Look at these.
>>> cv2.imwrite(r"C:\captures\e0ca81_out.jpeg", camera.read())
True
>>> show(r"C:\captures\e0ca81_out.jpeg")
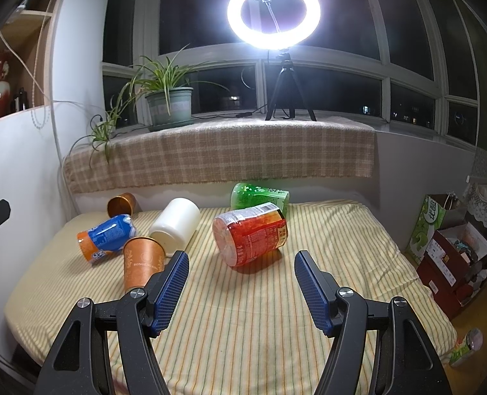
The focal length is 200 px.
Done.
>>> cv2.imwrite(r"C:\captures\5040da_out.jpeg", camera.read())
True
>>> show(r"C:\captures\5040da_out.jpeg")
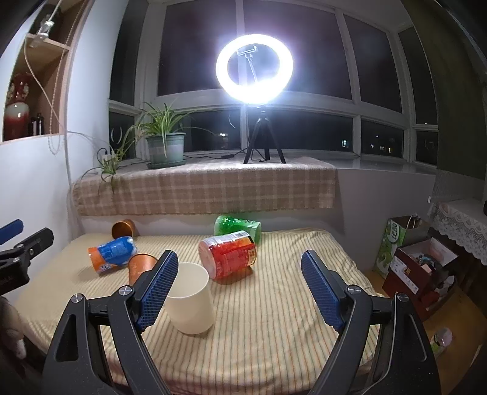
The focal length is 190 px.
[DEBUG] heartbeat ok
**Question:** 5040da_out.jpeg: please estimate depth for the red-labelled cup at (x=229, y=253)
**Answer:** About 33.1 cm.

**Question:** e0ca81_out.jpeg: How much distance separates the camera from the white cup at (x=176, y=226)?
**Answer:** About 30.9 cm.

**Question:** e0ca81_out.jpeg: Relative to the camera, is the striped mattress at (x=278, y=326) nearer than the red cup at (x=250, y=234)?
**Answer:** Yes.

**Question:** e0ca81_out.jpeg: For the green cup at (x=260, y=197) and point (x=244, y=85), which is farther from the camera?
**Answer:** Point (x=244, y=85).

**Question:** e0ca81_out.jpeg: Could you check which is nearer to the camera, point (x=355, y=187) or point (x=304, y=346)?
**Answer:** Point (x=304, y=346).

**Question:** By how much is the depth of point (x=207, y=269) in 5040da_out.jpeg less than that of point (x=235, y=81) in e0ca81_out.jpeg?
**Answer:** 68.1 cm.

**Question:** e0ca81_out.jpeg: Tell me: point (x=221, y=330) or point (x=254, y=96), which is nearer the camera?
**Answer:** Point (x=221, y=330).

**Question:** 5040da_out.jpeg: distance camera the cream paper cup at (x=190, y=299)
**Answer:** About 19.5 cm.

